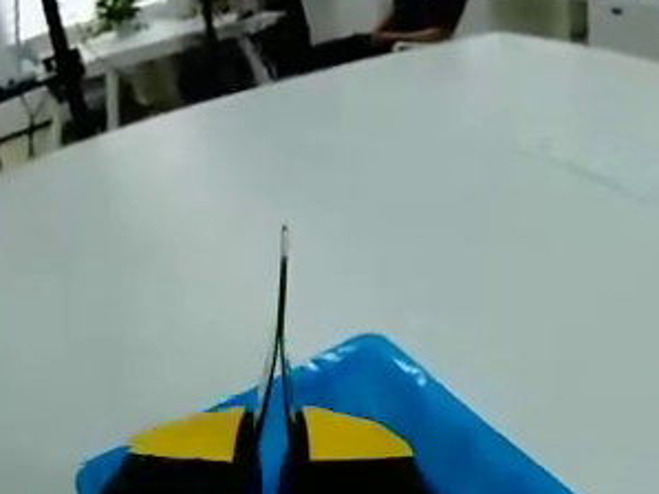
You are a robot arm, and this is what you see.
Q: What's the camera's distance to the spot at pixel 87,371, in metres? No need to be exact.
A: Close to 0.23 metres.
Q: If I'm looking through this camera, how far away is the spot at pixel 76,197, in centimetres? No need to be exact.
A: The depth is 44 centimetres.
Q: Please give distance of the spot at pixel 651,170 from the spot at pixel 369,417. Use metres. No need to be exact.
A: They're about 0.36 metres apart.
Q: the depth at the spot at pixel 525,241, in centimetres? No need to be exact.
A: That's 30 centimetres.
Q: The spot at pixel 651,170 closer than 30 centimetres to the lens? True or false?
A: false
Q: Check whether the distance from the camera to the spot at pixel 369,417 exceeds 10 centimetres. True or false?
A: true
